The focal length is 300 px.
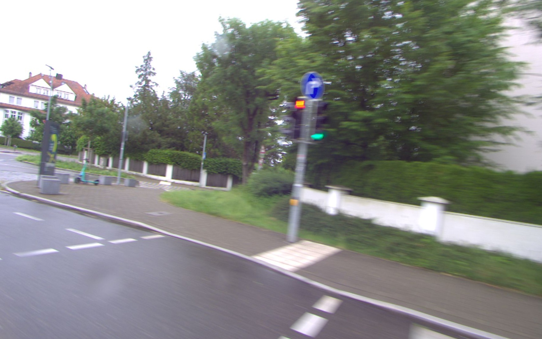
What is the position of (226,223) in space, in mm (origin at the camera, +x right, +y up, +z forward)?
(-1210, -1440, 8300)

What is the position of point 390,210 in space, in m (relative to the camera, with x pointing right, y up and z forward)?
(3.06, -1.01, 7.58)

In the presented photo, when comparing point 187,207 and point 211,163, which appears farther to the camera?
point 211,163

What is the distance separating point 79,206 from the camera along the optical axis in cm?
850

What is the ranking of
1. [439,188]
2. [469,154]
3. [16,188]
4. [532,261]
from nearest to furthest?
[532,261] → [439,188] → [469,154] → [16,188]

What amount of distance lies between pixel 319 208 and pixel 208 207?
3.52 m

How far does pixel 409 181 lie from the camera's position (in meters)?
7.66

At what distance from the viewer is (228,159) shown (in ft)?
103

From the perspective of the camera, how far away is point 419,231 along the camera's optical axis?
7.03m

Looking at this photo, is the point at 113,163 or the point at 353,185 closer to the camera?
the point at 353,185

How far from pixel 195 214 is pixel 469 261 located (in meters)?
7.09

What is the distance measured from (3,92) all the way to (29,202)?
258ft

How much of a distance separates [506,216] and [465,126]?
2.81m

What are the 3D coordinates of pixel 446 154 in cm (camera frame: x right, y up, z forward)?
(482, 38, 816)

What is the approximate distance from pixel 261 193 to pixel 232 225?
680cm

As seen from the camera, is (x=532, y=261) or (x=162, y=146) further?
(x=162, y=146)

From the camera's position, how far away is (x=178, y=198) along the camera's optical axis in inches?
438

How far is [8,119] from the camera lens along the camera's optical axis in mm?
60277

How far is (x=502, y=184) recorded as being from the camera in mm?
6535

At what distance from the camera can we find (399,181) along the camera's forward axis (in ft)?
25.5

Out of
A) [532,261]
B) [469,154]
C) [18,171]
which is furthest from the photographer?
[18,171]

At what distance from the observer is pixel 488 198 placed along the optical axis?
21.4 feet

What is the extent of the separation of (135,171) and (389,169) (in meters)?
28.4
